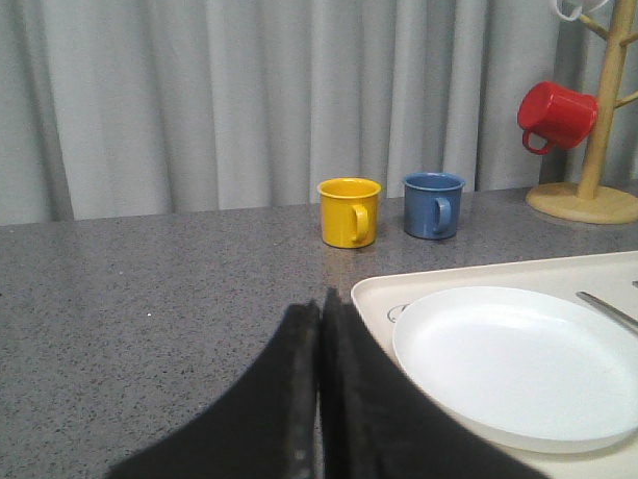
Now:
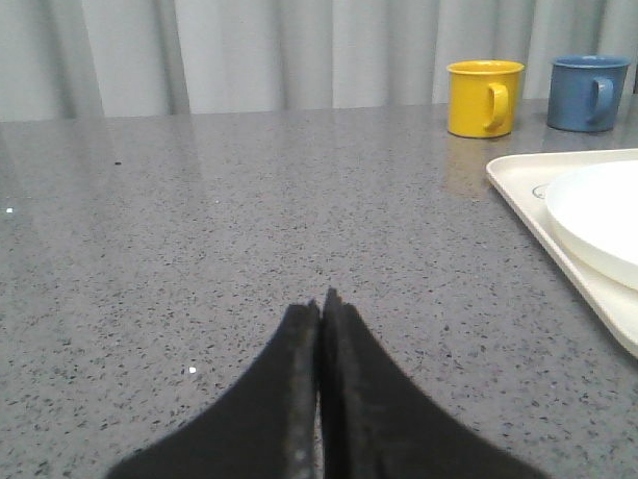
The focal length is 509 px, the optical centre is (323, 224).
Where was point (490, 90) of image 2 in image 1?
[354, 211]
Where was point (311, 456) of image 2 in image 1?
on the gripper
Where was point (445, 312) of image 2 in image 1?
hidden
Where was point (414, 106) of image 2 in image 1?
[294, 207]
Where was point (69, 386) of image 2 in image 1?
out of view
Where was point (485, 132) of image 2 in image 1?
[353, 244]
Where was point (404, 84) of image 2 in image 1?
[284, 186]
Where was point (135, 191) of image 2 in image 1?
[19, 333]
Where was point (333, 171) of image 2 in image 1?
[218, 295]
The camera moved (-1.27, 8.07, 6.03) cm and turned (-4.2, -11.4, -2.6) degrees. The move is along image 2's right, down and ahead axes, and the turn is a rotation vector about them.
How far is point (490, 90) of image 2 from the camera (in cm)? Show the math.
Match in image 1: (354, 211)
Lens distortion: small
Corrected for the turn = (354, 211) rotated by (4.2, 11.4, 2.6) degrees = (460, 176)
Disparity in y = 176 − 90 = 86 px
Pixels from centre = 176 − 224 = -48 px
Depth = (focal length × move down − pixels from centre × move ahead) ÷ disparity = (509 × 8.07 − (-48) × 6.03) ÷ 86 = (4107.63 − (-289.44)) ÷ 86 = 4397.07 ÷ 86 = 51.1 cm
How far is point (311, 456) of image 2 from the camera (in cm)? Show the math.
Match in image 1: it moves with the camera, so can't triangulate
Depth ≈ 6.2 cm
